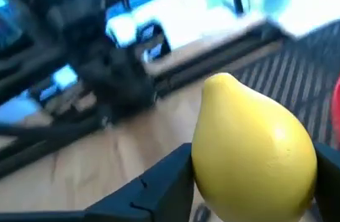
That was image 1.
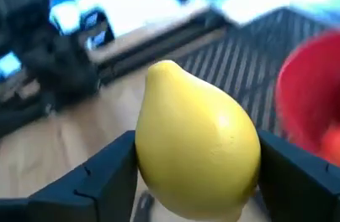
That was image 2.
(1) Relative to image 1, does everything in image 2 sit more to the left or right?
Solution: left
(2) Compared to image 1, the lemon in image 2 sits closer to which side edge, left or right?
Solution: left
